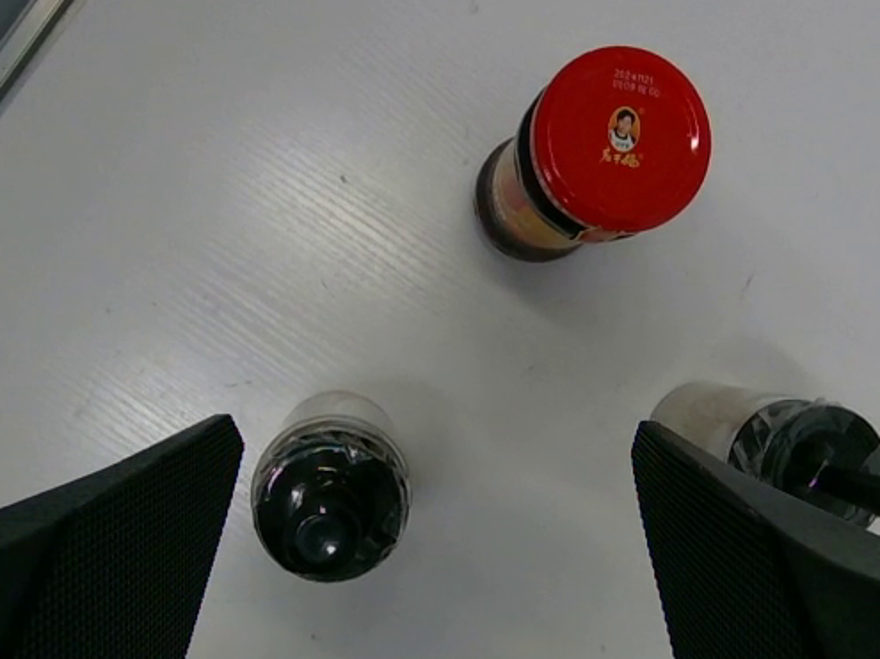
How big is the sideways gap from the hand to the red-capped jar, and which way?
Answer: 2.2 inches to the right
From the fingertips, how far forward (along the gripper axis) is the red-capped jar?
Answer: roughly 4.9 inches
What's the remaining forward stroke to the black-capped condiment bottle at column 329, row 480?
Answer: roughly 1.4 inches
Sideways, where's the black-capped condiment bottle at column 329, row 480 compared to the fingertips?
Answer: 1.6 inches to the left
